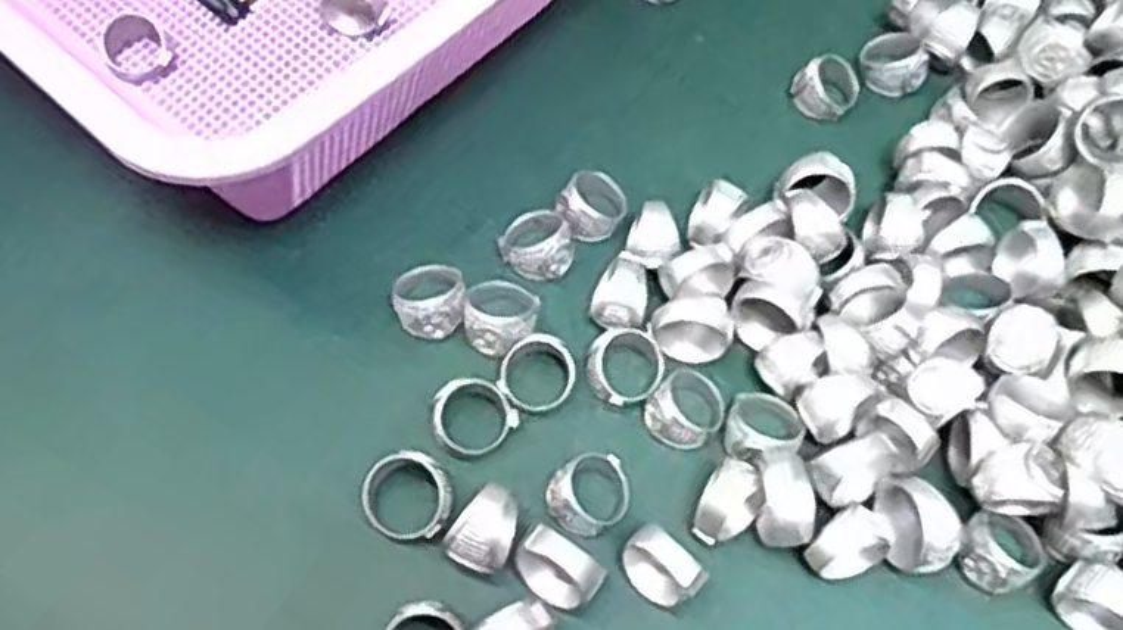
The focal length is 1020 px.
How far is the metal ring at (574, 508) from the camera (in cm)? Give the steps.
Edge pixels: (544, 495), (630, 495)
Actual span ≈ 2.7 cm
Apparent span = 630 - 544 = 86 px
Distance from the camera = focal length · actual span / apparent span = 1020 · 2.7 / 86 = 32.0 cm
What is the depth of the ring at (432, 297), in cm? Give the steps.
Edge pixels: (427, 264), (427, 340)
Actual span ≈ 2.7 cm
Apparent span = 340 - 264 = 76 px
Distance from the camera = focal length · actual span / apparent span = 1020 · 2.7 / 76 = 36.2 cm
